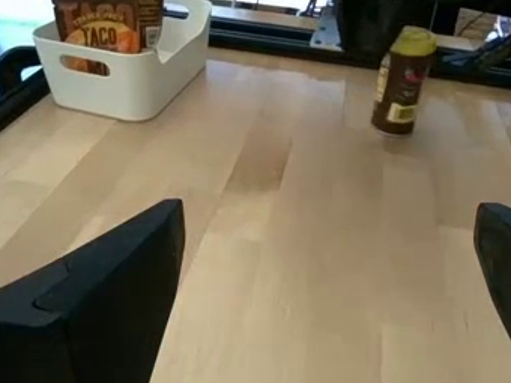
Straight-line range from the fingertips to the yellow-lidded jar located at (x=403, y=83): 406 mm.
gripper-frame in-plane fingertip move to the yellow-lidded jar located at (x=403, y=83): Right by 119 mm and down by 60 mm.
